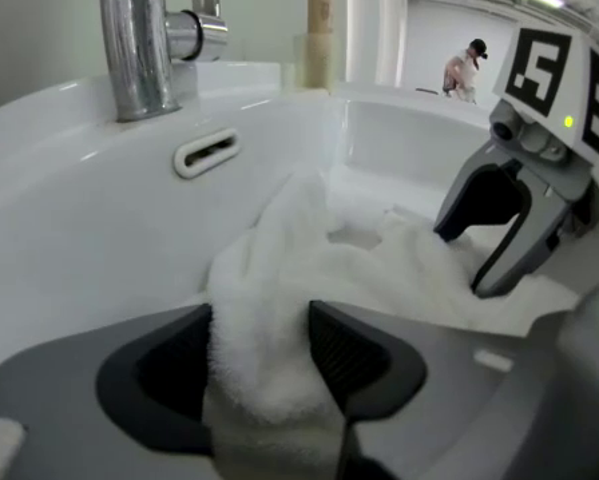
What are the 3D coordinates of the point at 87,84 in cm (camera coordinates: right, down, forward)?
(-14.2, -10.4, 6.3)

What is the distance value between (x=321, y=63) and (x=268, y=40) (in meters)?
0.31

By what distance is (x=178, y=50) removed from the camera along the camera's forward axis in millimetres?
92

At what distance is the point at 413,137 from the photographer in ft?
0.92

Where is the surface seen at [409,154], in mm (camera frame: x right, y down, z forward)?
(182, -130, 295)

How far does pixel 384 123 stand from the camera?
0.28 meters

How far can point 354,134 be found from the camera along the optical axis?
0.991ft

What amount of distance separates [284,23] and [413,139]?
1.759ft

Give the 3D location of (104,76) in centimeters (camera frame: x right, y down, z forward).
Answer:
(-13.5, -11.5, 7.1)

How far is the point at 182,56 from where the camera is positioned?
10.4 cm

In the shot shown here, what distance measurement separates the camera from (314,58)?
241 millimetres

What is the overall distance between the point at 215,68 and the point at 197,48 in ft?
0.21

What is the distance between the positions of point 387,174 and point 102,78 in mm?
377

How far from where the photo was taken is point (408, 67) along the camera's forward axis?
9.030 feet

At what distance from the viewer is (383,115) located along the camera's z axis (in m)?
0.28

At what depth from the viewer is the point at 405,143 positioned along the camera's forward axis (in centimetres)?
28.9

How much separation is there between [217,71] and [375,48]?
1.24m
